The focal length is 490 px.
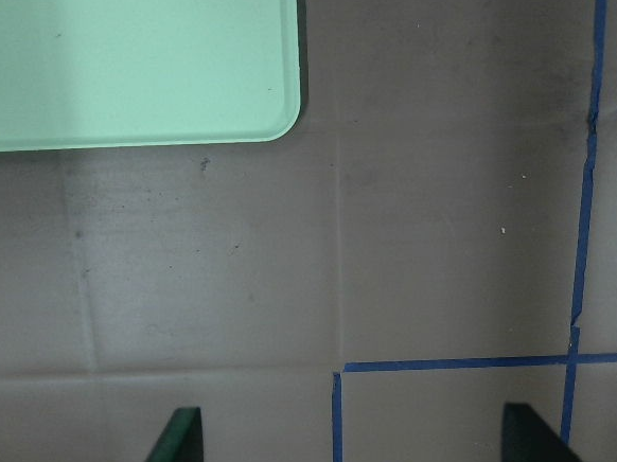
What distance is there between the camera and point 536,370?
19.52 inches

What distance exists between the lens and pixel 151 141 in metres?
0.450

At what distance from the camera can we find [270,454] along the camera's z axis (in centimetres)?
51.7

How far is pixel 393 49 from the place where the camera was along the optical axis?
43.5 cm

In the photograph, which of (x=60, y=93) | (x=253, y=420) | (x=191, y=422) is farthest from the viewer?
(x=253, y=420)

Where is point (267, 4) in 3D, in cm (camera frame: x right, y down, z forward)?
(-3.5, -19.4, 42.7)

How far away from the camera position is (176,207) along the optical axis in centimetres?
46.5

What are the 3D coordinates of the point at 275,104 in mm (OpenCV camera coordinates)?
(-30, -113, 444)

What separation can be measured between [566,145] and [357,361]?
11.22 inches

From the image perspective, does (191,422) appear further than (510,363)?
No

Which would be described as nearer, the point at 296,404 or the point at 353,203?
the point at 353,203

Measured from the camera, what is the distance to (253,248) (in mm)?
472

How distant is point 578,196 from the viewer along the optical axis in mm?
460

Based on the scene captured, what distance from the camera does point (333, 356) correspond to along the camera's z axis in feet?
1.621

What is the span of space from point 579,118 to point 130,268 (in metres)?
0.441

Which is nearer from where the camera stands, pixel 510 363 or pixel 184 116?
pixel 184 116

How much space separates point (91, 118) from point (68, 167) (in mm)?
52

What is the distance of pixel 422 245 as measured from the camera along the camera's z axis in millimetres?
470

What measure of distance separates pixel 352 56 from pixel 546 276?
27.8cm

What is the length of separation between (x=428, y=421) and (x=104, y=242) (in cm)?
37.2

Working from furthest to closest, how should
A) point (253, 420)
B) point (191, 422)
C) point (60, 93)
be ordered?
point (253, 420) > point (60, 93) > point (191, 422)

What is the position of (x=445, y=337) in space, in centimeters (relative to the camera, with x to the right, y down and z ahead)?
(13.7, 10.6, 48.9)

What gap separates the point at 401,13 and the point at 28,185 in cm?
37.3
